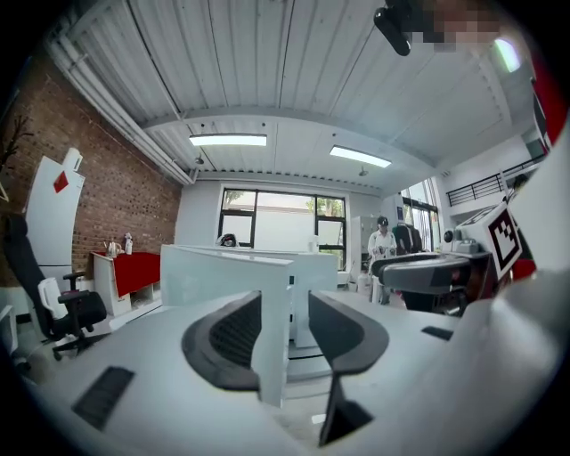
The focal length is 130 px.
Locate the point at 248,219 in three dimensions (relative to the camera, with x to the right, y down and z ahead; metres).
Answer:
(-0.941, -0.172, 3.388)

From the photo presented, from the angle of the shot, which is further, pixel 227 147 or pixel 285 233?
pixel 285 233

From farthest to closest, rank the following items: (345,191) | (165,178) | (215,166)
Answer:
1. (345,191)
2. (215,166)
3. (165,178)

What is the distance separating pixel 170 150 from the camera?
2.044 metres

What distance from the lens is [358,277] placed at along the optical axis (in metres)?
2.899

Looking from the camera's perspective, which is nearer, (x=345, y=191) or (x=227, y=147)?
(x=227, y=147)

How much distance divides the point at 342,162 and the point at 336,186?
866 mm

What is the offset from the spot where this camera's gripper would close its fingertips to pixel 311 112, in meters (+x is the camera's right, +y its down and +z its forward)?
(0.352, -1.641, 1.421)

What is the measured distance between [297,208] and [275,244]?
1133mm

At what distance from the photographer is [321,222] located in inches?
144.70

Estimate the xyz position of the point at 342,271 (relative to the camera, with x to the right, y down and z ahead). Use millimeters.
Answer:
(1632, 1294, 3581)

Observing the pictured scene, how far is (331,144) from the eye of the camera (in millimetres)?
2177

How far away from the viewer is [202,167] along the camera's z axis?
9.445 feet

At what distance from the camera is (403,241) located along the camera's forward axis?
324.7 centimetres

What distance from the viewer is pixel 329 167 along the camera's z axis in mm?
2933

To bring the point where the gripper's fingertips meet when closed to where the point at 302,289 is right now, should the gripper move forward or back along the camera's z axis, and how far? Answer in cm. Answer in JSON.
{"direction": "forward", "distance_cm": 18.5}

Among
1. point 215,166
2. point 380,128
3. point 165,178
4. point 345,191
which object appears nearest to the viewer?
point 380,128

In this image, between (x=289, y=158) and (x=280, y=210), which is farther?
(x=280, y=210)

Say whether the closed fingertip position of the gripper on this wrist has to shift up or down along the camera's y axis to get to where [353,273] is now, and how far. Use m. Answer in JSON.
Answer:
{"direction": "down", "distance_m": 1.183}

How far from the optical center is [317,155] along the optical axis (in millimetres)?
2531

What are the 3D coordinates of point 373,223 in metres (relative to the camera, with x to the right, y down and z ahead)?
(2.226, -0.056, 3.045)

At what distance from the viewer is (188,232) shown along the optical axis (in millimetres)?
2865

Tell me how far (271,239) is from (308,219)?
1139 millimetres

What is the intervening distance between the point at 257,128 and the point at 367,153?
5.927 ft

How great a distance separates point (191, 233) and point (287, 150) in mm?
2902

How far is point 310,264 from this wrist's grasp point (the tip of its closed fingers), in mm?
206

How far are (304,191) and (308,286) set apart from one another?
351.2cm
